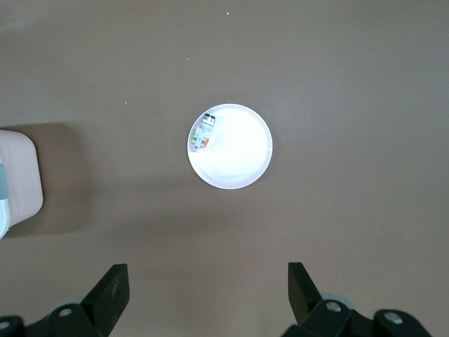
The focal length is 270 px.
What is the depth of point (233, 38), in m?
0.586
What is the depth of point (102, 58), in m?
0.599
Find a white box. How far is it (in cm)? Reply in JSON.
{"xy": [21, 187], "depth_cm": 55.4}
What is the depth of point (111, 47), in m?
0.596
